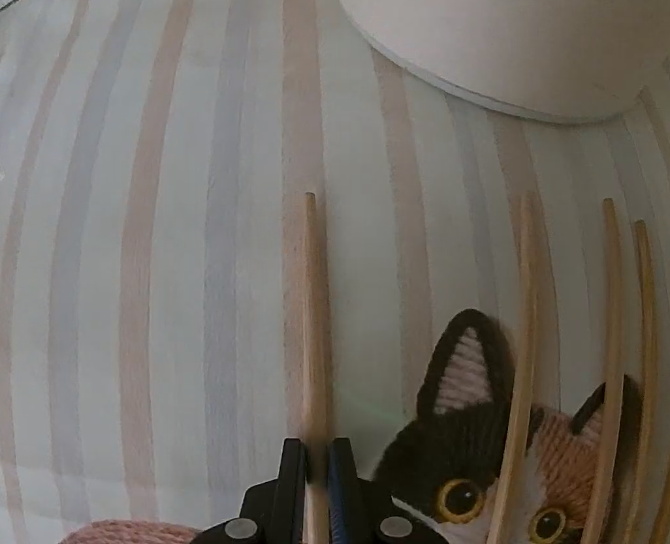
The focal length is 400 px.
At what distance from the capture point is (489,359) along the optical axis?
0.413 feet

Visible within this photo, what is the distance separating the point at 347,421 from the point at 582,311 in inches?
3.77

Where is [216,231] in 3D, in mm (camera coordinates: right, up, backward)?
(-43, 16, -141)

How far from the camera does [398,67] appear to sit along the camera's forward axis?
0.154m

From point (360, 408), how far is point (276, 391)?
2.8cm

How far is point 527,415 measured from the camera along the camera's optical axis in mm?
118

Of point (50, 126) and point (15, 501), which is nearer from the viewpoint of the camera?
point (15, 501)

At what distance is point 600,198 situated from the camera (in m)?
0.138

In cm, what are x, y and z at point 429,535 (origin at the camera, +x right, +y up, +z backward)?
(2.0, -5.2, -6.6)

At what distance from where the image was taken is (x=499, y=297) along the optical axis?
13.1 centimetres

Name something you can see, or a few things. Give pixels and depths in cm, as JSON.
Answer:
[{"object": "striped tablecloth", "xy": [81, 294], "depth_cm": 13.8}, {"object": "light bamboo chopstick", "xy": [313, 320], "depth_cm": 13.0}, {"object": "cat mat", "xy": [467, 424], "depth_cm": 12.1}]

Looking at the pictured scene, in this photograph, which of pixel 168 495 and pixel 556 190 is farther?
pixel 556 190

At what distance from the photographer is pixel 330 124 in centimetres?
14.9

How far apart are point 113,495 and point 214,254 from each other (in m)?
0.102

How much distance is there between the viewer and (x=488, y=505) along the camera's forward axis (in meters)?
0.112

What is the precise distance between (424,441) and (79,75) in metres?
0.242

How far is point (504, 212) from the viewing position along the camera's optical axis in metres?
0.138
